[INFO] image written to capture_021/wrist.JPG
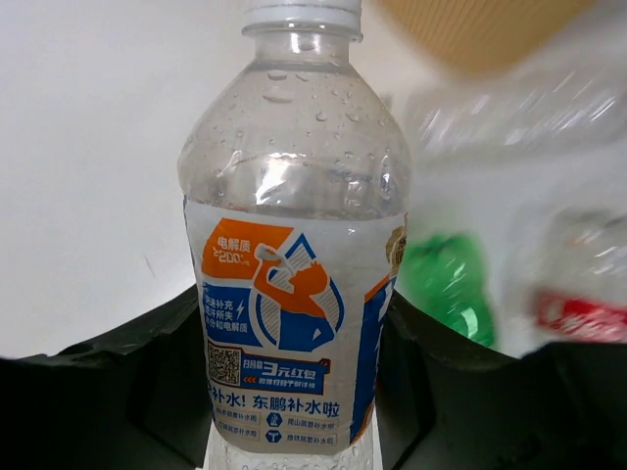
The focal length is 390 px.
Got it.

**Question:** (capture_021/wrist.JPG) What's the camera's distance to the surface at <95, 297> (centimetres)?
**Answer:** 32.6 centimetres

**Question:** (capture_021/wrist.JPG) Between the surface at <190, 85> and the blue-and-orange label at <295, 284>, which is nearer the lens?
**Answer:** the blue-and-orange label at <295, 284>

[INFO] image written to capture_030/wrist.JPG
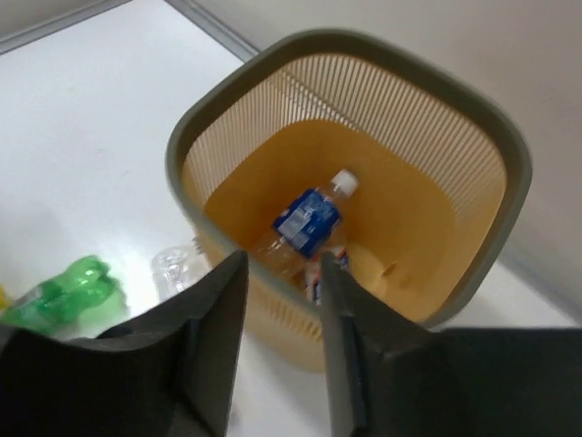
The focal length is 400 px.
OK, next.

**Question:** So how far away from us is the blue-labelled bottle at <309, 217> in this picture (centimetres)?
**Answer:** 46.8 centimetres

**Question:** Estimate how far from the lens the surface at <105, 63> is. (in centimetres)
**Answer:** 74.0 centimetres

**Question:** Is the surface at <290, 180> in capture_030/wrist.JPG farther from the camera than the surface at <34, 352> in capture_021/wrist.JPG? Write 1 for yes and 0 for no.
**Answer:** 1

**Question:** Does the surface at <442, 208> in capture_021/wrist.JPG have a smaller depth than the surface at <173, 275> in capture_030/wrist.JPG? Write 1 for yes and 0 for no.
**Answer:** 1

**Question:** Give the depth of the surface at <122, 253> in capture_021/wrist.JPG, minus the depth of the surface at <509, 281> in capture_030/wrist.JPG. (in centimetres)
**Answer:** -27.5 centimetres

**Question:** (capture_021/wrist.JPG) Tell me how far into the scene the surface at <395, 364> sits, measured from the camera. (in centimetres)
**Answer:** 8.7 centimetres

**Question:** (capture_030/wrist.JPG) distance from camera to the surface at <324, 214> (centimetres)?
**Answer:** 47.1 centimetres

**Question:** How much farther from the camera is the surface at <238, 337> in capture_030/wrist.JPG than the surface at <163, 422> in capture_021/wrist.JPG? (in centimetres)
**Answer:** 5.1 centimetres

